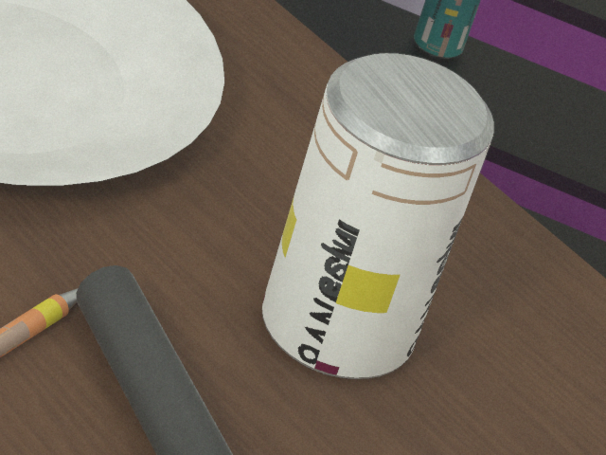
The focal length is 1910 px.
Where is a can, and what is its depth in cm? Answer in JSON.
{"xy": [375, 213], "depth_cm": 71.8}
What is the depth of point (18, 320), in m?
0.75
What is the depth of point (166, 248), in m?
0.81
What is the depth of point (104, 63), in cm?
89.7
